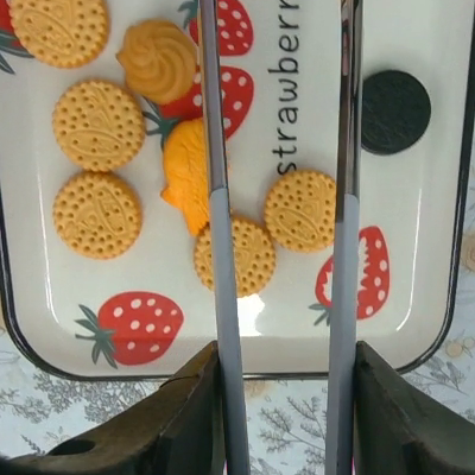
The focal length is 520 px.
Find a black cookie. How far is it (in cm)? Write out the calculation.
Position in the image: (397, 100)
Edge pixels: (395, 154), (397, 71)
Span in the image = sqrt((397 - 395)^2 + (154 - 71)^2) = 83 px
True span ≈ 4.4 cm
Depth = focal length * true span / span in the image = 520 * 4.4 / 83 = 27.6 cm
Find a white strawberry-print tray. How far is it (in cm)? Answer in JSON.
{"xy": [111, 318], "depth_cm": 31.3}
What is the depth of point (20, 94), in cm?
27.2
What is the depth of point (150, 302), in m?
0.312
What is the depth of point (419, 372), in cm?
34.4
